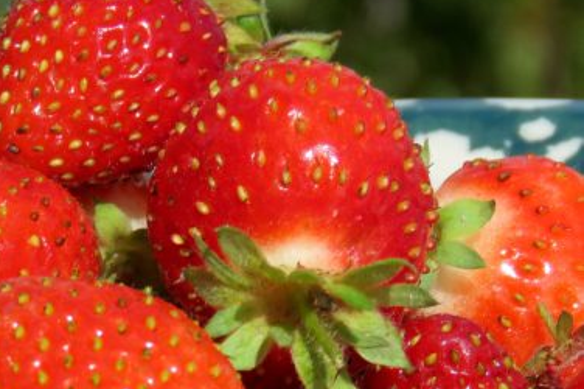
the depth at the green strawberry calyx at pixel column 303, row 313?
223 mm.

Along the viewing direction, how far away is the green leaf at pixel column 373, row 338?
221 mm.

